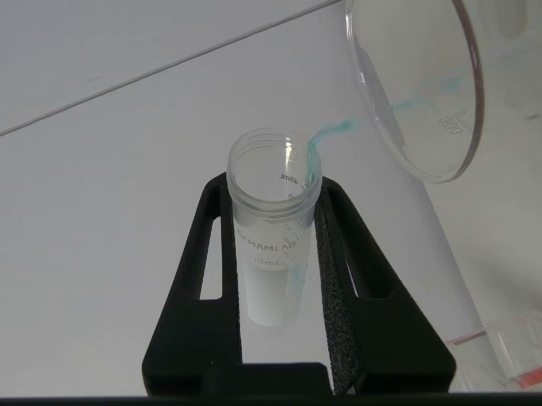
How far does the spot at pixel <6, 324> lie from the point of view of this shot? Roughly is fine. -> About 0.42 meters.
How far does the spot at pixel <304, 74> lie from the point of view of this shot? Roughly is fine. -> About 0.42 meters.
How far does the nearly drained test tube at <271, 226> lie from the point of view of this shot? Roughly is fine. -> About 0.12 meters.
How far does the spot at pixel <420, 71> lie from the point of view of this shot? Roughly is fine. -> About 0.34 meters.
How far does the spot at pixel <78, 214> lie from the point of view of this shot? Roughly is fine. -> About 0.41 meters.
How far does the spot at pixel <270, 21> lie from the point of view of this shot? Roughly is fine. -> About 0.42 meters.
